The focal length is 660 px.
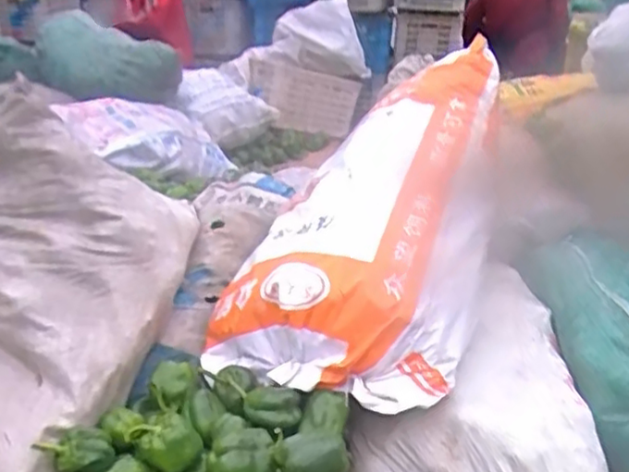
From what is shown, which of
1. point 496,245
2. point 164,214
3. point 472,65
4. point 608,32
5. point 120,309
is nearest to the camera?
point 120,309

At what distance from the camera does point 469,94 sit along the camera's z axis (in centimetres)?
143.5

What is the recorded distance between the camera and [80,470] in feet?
2.951

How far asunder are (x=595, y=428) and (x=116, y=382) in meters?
0.769

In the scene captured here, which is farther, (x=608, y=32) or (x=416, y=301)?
(x=608, y=32)

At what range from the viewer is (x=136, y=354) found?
1.015 m

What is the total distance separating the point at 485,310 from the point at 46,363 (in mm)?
704

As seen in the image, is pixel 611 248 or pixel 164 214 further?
pixel 611 248

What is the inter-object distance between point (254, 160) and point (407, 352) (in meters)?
2.047

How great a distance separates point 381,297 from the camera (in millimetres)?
1016

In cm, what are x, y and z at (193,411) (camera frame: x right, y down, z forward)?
(-18.8, 27.3, 102.6)

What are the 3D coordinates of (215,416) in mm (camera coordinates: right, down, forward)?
(-152, 276, 1005)

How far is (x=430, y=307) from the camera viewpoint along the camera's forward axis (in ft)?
3.332

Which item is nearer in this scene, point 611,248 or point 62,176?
point 62,176

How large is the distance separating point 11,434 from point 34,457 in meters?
0.050

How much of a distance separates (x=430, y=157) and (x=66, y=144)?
684 millimetres

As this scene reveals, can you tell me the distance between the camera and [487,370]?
107.2cm

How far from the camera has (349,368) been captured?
1.017 metres

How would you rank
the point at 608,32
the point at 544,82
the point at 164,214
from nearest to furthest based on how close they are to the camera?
the point at 164,214 → the point at 608,32 → the point at 544,82

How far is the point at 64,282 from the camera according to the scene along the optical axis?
98.6 centimetres

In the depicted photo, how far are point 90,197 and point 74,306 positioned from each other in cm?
18.1

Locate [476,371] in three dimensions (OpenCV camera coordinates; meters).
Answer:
(0.261, 0.218, 1.059)

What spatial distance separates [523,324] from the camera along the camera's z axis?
3.890 feet
